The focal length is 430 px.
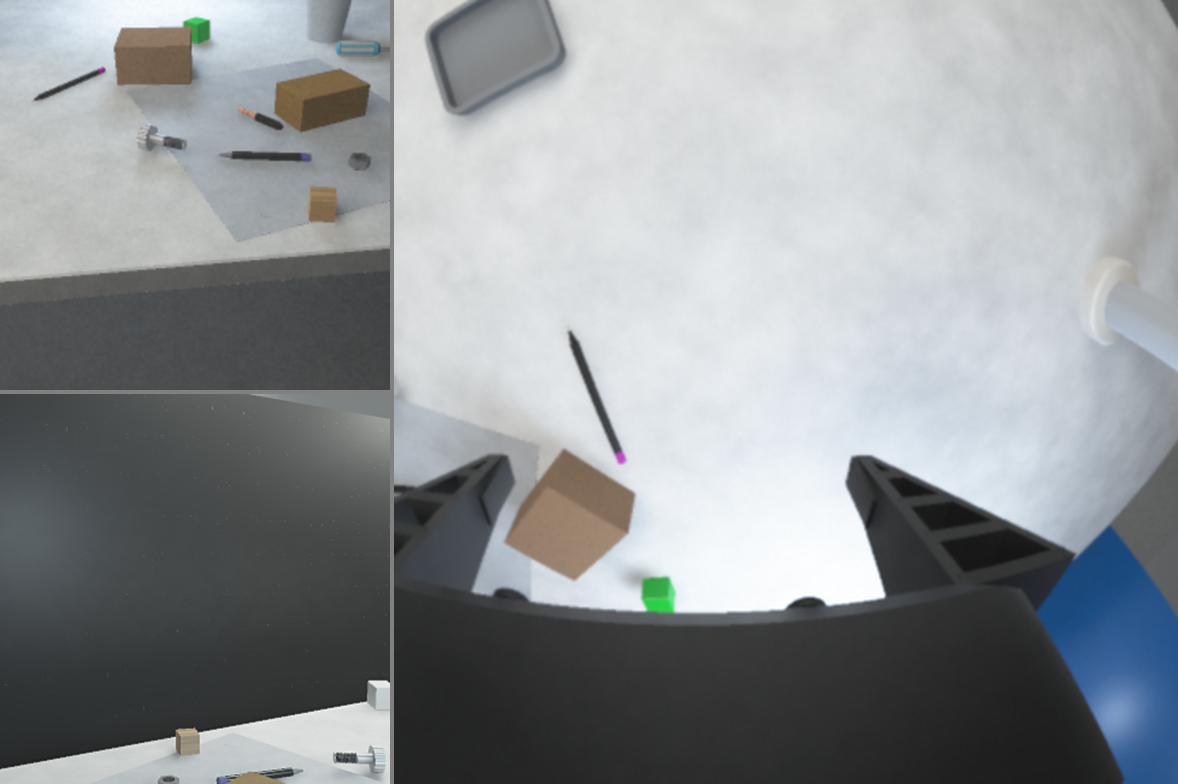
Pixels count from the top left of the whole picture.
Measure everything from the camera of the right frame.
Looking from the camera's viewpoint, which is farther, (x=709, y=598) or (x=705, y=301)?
(x=709, y=598)

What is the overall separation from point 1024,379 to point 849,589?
0.326 metres

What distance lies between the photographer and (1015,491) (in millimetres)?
475

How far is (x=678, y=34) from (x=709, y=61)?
29 millimetres

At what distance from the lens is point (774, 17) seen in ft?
0.693

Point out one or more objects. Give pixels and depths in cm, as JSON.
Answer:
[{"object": "tray", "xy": [495, 44], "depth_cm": 17.3}, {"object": "cube", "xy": [658, 594], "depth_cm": 41.8}, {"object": "pen", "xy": [596, 397], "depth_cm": 31.4}, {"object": "box", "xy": [571, 518], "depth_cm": 31.1}]

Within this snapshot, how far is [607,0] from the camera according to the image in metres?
0.182

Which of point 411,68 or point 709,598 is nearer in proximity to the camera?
point 411,68

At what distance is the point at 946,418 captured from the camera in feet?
1.294

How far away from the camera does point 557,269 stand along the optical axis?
10.55 inches

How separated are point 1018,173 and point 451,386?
1.714 feet

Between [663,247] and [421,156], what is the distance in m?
0.211

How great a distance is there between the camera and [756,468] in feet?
1.258

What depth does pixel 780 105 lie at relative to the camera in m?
0.244

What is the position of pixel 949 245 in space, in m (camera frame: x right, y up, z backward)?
(0.134, 0.114, -0.313)

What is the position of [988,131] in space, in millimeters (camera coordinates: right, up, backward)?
(171, 201, -272)

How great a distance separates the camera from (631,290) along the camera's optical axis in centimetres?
28.7
